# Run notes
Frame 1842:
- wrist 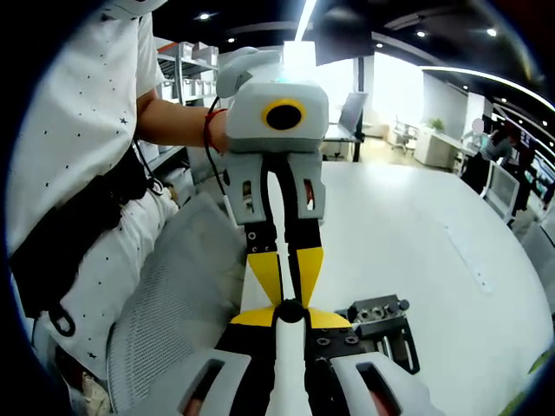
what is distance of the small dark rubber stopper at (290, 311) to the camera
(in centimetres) 12 centimeters.
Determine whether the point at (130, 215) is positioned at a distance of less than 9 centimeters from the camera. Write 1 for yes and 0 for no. 0
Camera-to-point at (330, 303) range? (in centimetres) That's 30 centimeters.
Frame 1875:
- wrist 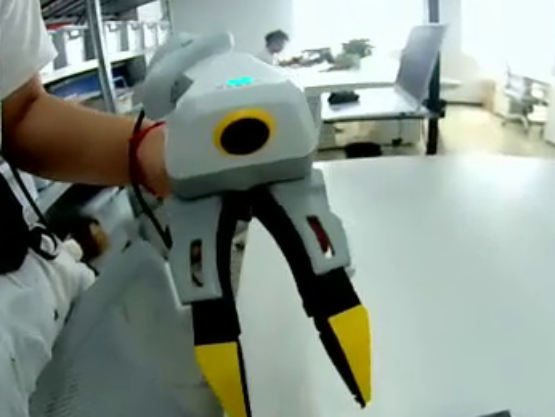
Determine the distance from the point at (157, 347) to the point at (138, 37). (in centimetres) Just about 247 centimeters.
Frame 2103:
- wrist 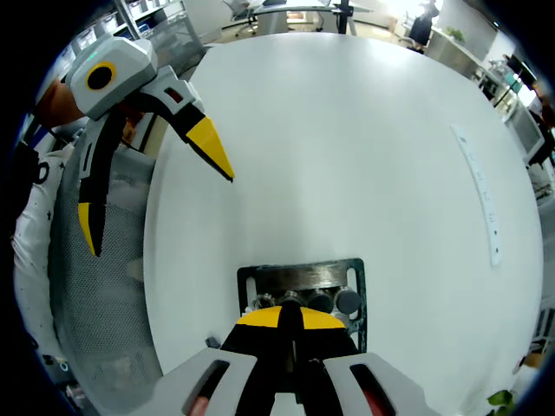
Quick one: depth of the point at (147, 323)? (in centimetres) Estimated at 20 centimeters.
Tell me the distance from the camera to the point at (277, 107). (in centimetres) About 25 centimeters.
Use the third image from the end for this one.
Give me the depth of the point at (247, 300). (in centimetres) That's 31 centimeters.
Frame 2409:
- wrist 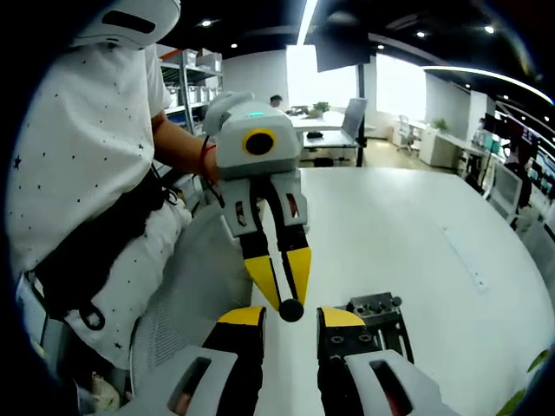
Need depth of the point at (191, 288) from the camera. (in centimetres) Roughly 28 centimeters.
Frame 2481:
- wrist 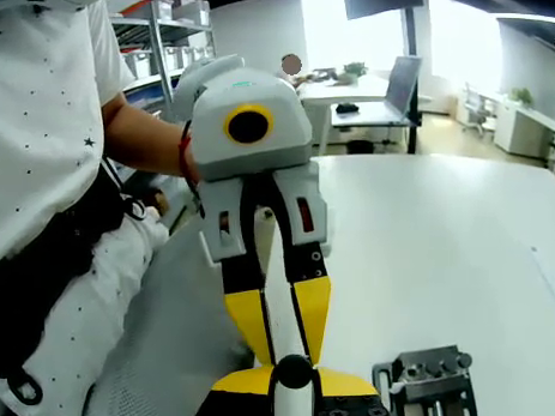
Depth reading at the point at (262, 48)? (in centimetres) It's about 365 centimeters away.
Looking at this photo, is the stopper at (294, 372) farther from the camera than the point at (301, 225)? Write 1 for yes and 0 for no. 0
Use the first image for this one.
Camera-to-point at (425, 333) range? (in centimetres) Somewhere near 22 centimeters.
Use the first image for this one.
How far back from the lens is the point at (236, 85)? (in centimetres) Maybe 10 centimeters.
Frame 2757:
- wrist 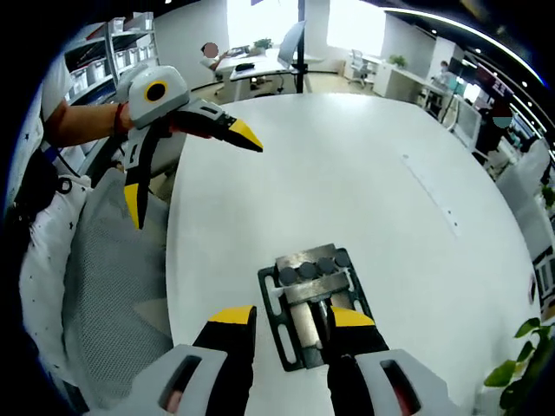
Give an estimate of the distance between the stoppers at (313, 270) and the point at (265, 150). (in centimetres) I'd say 31 centimeters.
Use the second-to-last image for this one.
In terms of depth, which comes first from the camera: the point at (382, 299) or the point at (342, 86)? The point at (382, 299) is closer.
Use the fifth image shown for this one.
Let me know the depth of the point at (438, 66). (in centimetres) It's about 324 centimeters away.
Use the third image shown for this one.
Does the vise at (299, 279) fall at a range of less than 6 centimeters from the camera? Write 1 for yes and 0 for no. 0
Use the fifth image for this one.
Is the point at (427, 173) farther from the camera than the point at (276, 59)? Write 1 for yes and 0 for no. 0
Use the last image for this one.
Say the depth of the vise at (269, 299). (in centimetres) Close to 24 centimeters.
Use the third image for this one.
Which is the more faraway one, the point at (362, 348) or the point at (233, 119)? The point at (233, 119), I'd say.
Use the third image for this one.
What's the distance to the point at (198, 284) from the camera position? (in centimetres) Maybe 20 centimeters.
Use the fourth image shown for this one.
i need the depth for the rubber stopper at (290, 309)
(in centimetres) Looks like 12 centimeters.
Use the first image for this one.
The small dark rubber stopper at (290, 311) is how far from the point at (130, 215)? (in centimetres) Around 19 centimeters, point to point.
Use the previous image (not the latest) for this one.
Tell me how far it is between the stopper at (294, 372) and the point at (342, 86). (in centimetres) That's roughly 296 centimeters.
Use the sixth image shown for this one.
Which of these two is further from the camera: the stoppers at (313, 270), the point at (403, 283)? The point at (403, 283) lies farther out.
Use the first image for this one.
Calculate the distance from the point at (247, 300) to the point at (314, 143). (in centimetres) approx 28 centimeters
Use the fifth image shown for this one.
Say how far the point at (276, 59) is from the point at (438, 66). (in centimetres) Close to 276 centimeters.
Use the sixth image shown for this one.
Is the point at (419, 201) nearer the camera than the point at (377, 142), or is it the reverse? The point at (419, 201), I think.
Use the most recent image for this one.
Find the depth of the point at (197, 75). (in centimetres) Looks like 257 centimeters.
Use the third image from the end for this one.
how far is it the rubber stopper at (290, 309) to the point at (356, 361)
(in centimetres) Approximately 7 centimeters.
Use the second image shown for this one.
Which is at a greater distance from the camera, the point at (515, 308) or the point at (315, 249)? The point at (515, 308), it's more distant.
